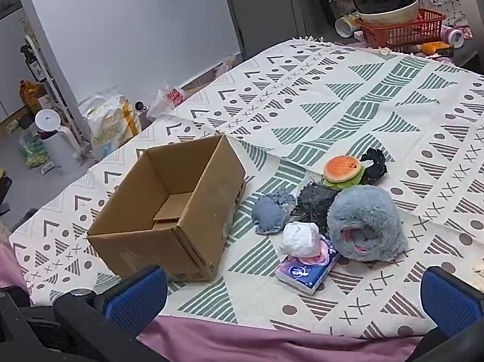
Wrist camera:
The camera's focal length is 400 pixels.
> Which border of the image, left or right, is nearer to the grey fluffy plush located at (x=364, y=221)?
Right
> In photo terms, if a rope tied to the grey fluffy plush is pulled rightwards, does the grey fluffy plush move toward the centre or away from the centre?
Away from the centre
